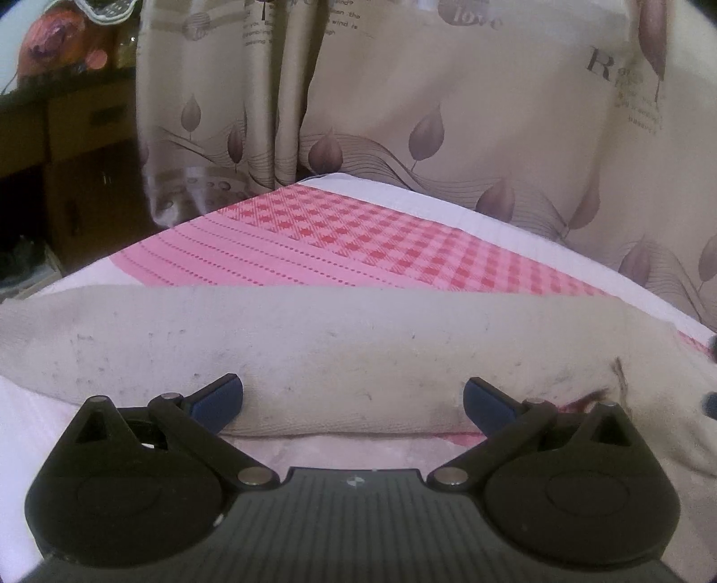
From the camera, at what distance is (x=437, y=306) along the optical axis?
0.23 metres

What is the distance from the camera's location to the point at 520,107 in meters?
0.36

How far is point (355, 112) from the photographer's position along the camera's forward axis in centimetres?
44.7

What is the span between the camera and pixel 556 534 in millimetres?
38

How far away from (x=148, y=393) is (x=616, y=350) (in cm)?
32.9

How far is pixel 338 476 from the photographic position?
61 mm

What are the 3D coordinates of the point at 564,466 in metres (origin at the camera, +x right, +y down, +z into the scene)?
(0.045, 0.035, 0.054)

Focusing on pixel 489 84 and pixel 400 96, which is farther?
pixel 400 96

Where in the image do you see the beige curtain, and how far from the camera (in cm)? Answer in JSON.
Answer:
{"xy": [403, 89], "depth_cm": 41.1}

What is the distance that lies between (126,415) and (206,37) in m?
0.77

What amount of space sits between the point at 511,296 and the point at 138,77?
0.78m

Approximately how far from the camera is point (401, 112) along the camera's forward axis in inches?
17.19

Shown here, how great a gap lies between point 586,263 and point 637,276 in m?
0.11

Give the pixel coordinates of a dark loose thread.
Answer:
(620,372)

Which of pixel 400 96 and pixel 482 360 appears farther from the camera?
pixel 400 96

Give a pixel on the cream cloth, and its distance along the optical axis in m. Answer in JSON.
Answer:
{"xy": [335, 349], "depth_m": 0.181}

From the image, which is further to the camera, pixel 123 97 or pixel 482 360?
pixel 123 97

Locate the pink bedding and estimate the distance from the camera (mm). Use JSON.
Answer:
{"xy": [314, 242], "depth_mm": 313}

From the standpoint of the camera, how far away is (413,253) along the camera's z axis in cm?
32.4

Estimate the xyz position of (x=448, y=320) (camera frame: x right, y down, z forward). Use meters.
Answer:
(0.063, 0.013, 0.215)

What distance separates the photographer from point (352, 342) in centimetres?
18.7
